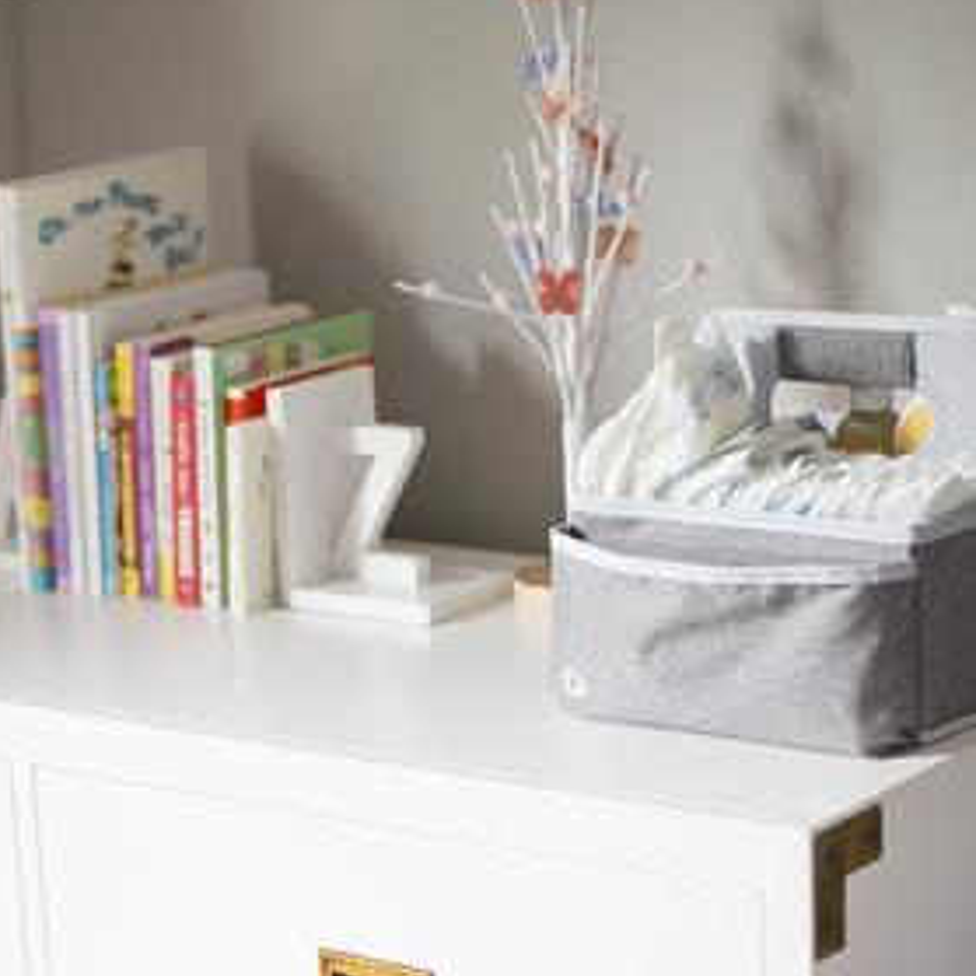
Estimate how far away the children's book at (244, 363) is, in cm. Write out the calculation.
Edges: (291, 304), (200, 604)
Physical size: about 22.1 cm
Size in pixels = sqrt((291 - 200)^2 + (604 - 304)^2) = 313 px
Focal length: about 3230 px
Depth = focal length * physical size / size in pixels = 3230 * 22.1 / 313 = 228.1 cm
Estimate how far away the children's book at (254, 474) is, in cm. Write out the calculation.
Edges: (299, 322), (267, 609)
Physical size: about 20.2 cm
Size in pixels = sqrt((299 - 267)^2 + (609 - 322)^2) = 289 px
Depth = focal length * physical size / size in pixels = 3230 * 20.2 / 289 = 225.8 cm
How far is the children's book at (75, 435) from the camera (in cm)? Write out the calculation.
Edges: (238, 267), (58, 586)
Physical size: about 26.7 cm
Size in pixels = sqrt((238 - 58)^2 + (586 - 267)^2) = 366 px
Depth = focal length * physical size / size in pixels = 3230 * 26.7 / 366 = 235.6 cm
